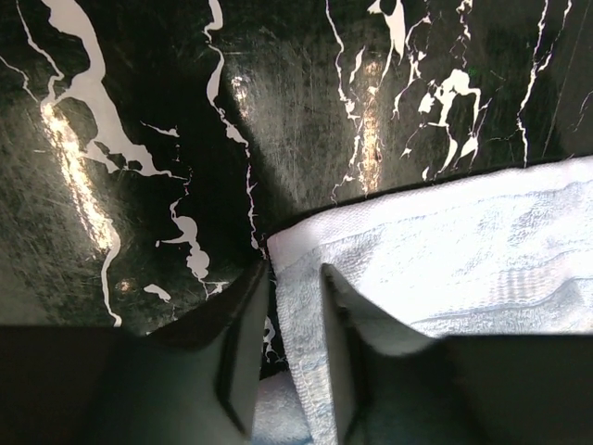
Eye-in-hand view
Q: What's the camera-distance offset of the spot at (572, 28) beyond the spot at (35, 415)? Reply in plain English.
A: The gap is 12.1 cm.
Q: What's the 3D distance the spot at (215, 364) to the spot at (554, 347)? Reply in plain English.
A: I'd say 5.5 cm.
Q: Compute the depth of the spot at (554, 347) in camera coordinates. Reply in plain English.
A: It's roughly 3.4 cm from the lens.
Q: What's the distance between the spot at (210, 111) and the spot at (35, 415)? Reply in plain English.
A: Just about 10.3 cm.
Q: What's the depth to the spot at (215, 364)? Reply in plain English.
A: It's 6.8 cm away.
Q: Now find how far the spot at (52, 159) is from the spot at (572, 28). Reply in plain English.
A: Close to 20.5 cm.
